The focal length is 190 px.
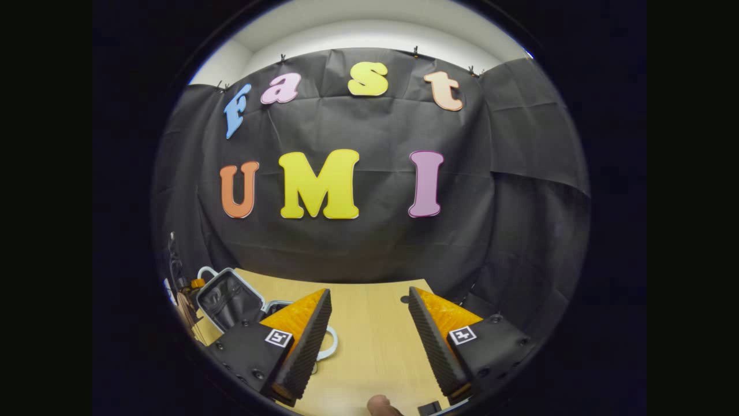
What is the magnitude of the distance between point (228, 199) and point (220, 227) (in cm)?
20.0

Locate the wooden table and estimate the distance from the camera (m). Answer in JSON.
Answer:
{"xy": [370, 329], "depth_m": 0.597}

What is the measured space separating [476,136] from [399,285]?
3.225 ft

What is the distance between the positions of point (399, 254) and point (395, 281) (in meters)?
0.168

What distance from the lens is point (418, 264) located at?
89.1 cm

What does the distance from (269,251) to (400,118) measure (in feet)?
3.133

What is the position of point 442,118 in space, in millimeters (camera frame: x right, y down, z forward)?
(370, -582, 724)

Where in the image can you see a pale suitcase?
(231, 301)

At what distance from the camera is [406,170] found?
0.758 meters

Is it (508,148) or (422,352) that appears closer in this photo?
(422,352)

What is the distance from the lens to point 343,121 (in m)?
0.721

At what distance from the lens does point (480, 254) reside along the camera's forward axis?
3.095 ft

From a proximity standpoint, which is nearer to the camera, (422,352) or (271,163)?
(422,352)

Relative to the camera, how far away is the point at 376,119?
0.723 meters

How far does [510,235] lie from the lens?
2.706 feet

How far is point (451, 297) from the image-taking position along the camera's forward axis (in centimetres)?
99.2

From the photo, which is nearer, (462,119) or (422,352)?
(422,352)

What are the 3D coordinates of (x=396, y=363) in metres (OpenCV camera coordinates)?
(0.095, 0.484, 0.431)

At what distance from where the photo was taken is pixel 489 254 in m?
0.952
